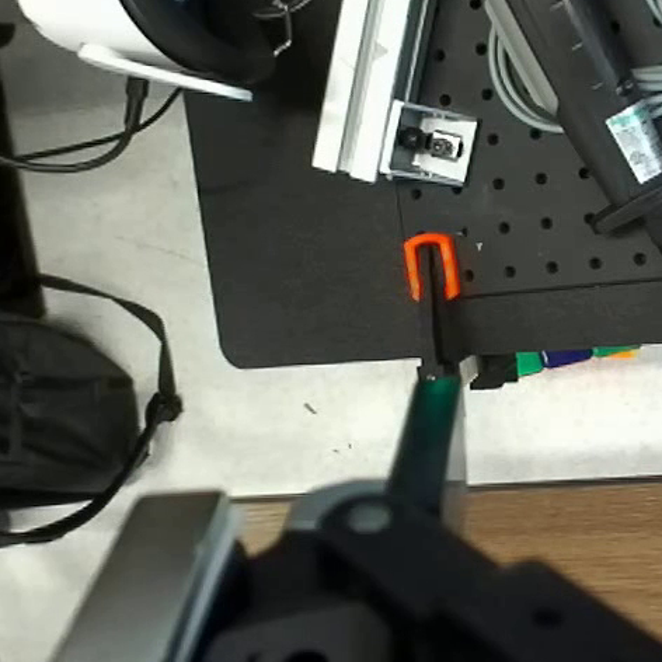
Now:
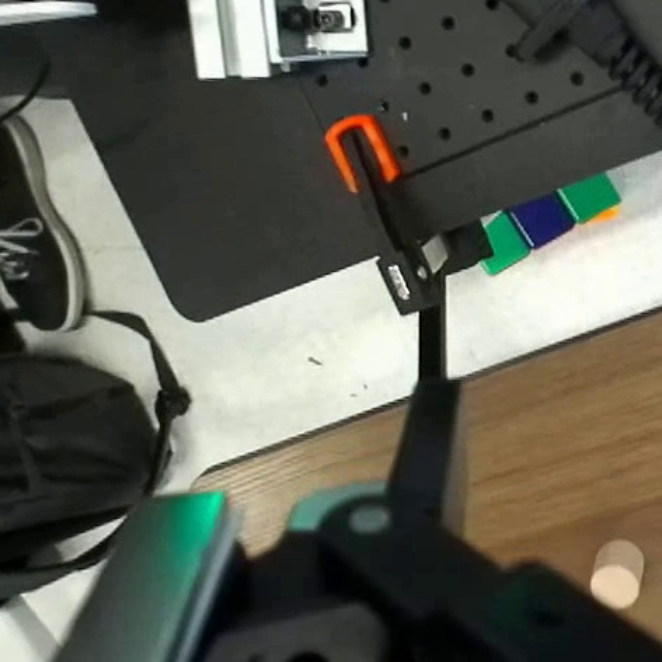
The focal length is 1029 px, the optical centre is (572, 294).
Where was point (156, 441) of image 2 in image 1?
[137, 439]
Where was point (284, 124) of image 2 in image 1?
[371, 221]
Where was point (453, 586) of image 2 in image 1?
on the gripper
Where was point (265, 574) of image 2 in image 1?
on the gripper
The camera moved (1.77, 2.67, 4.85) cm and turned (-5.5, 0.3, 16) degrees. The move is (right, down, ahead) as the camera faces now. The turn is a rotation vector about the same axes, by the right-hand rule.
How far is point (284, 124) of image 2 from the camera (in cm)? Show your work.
Match in image 1: (371, 221)
Lens distortion: small
Corrected for the turn = (371, 221) rotated by (5.5, -0.3, -16) degrees = (337, 182)
Parallax in y = 182 - 124 = 58 px
Pixels from centre = 182 - 294 = -112 px
Depth = (focal length × move down - pixels from centre × move ahead) / parallax = (1029 × 2.67 - (-112) × 4.85) / 58 = (2747.43 - (-543.2)) / 58 = 3290.63 / 58 = 56.7 cm
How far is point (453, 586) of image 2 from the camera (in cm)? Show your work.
Match in image 1: it moves with the camera, so can't triangulate
Depth ≈ 9.7 cm
